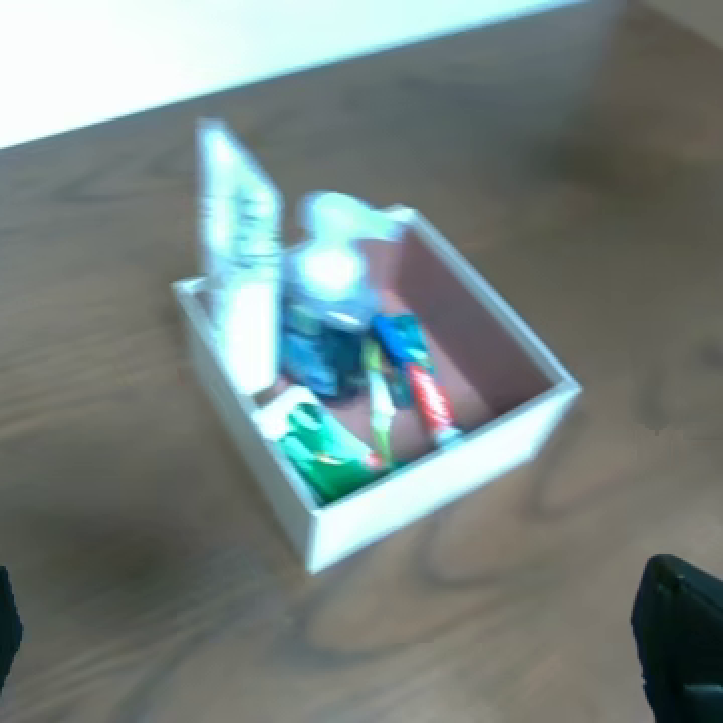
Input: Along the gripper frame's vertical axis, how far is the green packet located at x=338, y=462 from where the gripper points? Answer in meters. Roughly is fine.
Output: Down by 0.18 metres.
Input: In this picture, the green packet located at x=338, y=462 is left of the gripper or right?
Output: Right.
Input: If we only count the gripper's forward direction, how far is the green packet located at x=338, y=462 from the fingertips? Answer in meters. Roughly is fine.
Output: 0.29 metres.
